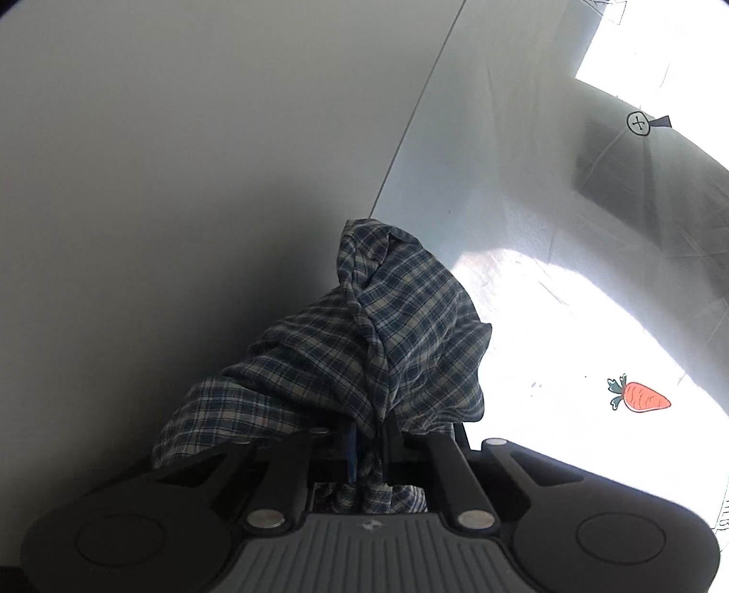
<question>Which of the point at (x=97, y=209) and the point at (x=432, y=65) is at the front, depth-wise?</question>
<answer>The point at (x=97, y=209)</answer>
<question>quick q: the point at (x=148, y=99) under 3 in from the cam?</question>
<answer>Nope</answer>
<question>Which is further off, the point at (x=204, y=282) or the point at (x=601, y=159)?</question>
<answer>The point at (x=601, y=159)</answer>
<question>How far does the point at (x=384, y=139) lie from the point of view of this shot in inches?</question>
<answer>8.8 in</answer>
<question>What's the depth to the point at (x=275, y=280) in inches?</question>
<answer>8.4 in</answer>
